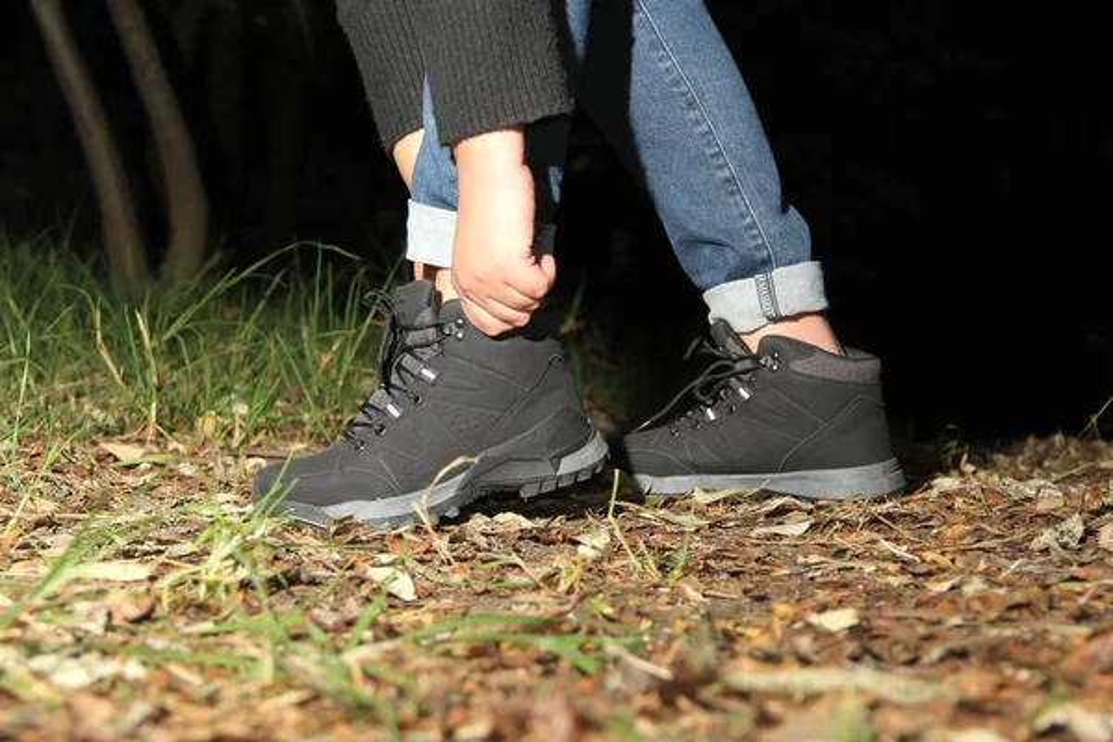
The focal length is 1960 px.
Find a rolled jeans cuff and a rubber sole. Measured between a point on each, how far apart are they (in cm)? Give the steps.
Rolled jeans cuff: pixel (444, 234), depth ≈ 156.0 cm
Rubber sole: pixel (460, 490), depth ≈ 154.7 cm
Gap in the image plane ≈ 20.3 cm
Depth gap = 156.0 - 154.7 = 1.3 cm
Straight-line distance = sqrt(gap in the image plane^2 + depth gap^2) = sqrt(20.3^2 + 1.3^2) = 20.3 cm
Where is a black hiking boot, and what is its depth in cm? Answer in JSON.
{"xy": [446, 422], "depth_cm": 155.9}
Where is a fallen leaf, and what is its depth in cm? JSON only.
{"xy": [835, 681], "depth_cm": 116.3}
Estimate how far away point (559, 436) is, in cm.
156.5
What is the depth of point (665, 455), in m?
1.72
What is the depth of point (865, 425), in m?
1.68
